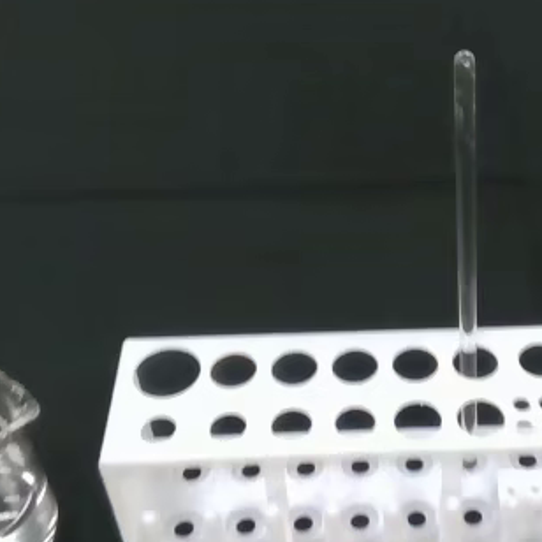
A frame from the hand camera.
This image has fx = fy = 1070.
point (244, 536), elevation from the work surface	29 mm
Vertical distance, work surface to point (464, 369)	82 mm
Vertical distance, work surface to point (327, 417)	88 mm
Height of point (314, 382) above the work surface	89 mm
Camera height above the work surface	481 mm
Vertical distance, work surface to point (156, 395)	84 mm
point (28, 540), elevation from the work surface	17 mm
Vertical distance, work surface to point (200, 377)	89 mm
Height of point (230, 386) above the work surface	76 mm
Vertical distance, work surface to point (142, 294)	0 mm
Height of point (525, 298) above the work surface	0 mm
